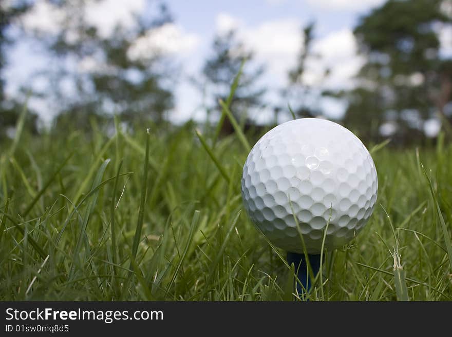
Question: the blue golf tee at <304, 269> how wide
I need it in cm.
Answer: Roughly 1.0 centimetres

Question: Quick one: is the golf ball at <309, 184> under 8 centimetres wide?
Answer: Yes

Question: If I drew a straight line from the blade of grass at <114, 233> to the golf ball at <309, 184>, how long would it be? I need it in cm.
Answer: Roughly 6.2 centimetres

